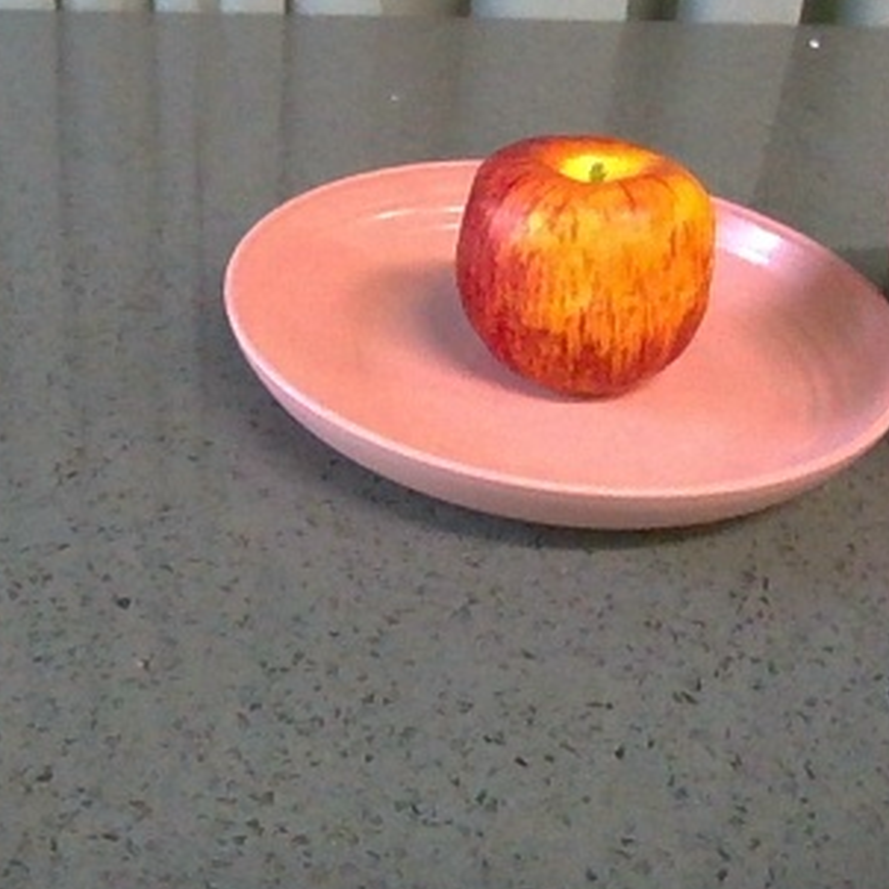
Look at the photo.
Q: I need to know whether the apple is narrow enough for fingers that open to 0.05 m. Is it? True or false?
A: False.
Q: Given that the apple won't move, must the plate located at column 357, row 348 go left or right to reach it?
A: right
